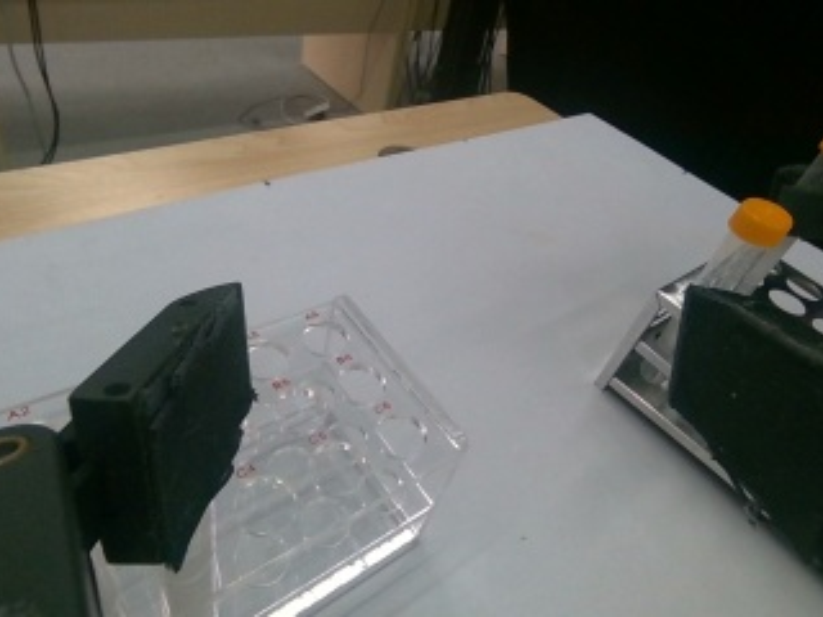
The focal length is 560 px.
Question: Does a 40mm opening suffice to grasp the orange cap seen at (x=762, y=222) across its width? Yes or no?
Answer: yes

